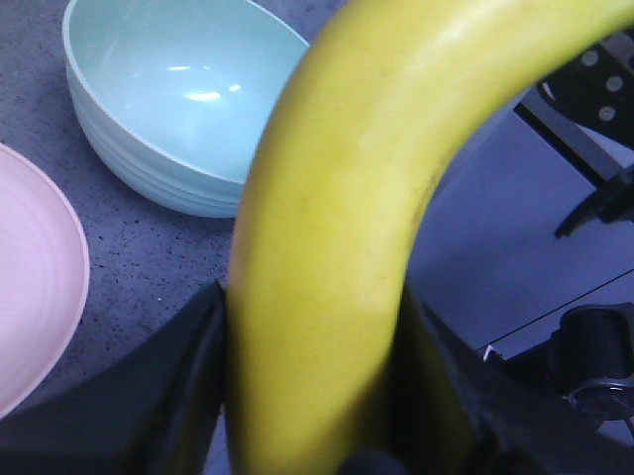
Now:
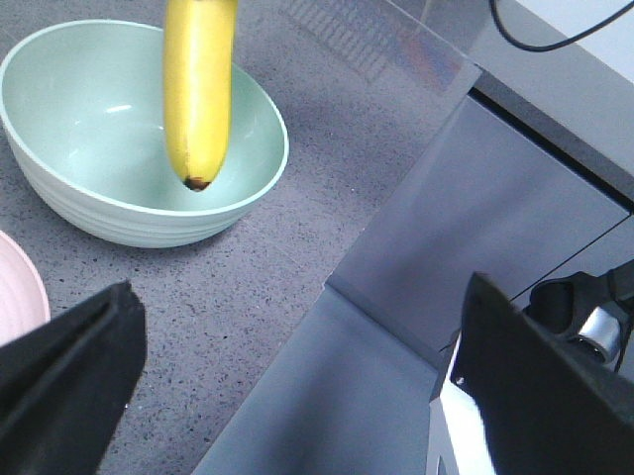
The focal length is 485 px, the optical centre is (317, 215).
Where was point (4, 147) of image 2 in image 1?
[57, 92]
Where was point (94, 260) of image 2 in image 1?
[136, 222]
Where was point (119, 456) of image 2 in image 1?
hidden
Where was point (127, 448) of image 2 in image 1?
hidden
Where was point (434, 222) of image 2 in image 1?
[454, 237]
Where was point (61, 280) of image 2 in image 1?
[101, 237]
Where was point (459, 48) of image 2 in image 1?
hidden
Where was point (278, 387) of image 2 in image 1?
hidden
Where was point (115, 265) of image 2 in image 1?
[156, 230]
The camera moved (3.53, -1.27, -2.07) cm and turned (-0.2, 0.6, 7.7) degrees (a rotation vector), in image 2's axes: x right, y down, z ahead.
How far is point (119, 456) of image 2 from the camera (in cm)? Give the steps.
Match in image 1: hidden, so can't triangulate
Depth ≈ 28.7 cm
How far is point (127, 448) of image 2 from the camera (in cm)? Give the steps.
Match in image 1: hidden, so can't triangulate
Depth ≈ 29.1 cm
